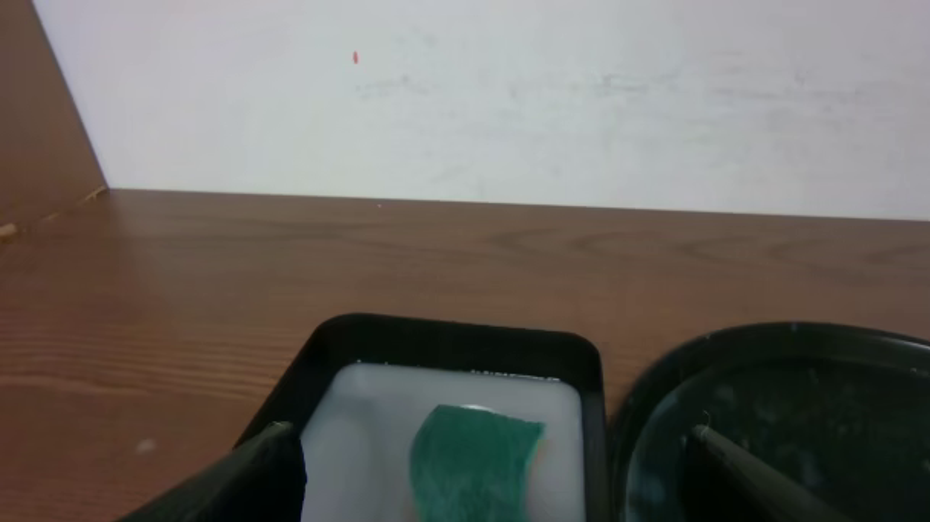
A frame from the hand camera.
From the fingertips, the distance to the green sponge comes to 6.6 inches.
